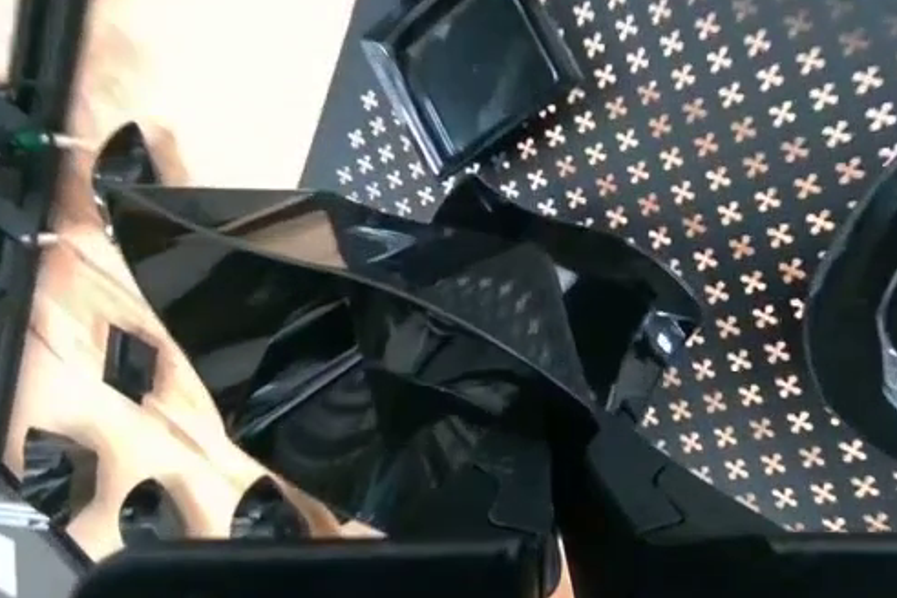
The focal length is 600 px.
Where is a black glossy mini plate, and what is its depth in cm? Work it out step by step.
Position in the image: (470, 57)
Endpoints: (396, 108), (544, 10)
Apparent span = sqrt((544 - 396)^2 + (108 - 10)^2) = 178 px
True span ≈ 6.3 cm
Distance = focal length * true span / apparent span = 600 * 6.3 / 178 = 21.2 cm
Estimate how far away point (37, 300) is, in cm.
63.8
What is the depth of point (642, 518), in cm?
6.1
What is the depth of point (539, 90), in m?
0.193
